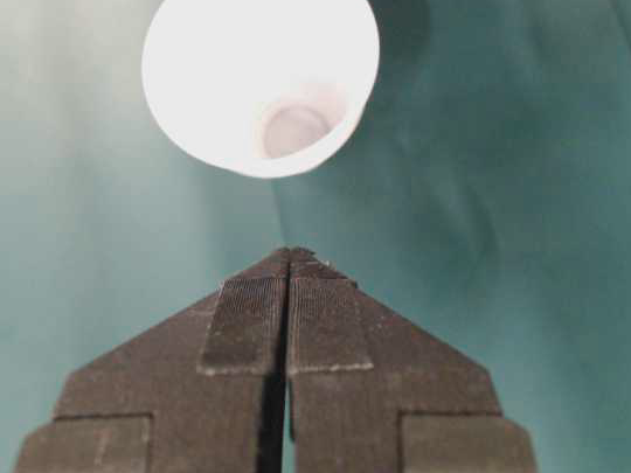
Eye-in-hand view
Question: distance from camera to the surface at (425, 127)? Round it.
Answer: Its depth is about 32 centimetres.

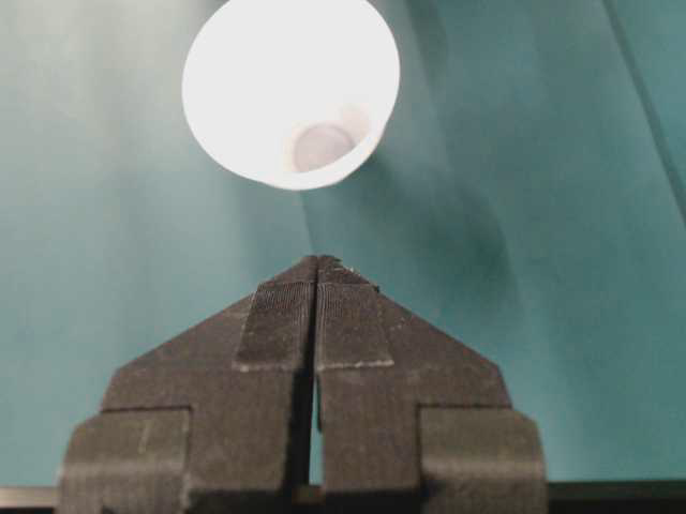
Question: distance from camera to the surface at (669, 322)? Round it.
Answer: Its depth is about 29 centimetres.

